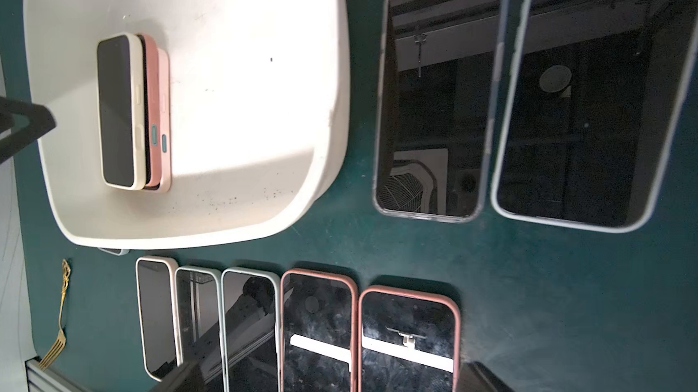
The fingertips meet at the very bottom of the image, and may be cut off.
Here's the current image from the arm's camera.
Input: left shift needed to align gripper with the pink-cased phone at (150, 45)?
Output: yes
Input: For the hand to aim right at the pink-cased phone at (150, 45), up or down according to its camera?
Output: Go up to aim at the pink-cased phone at (150, 45).
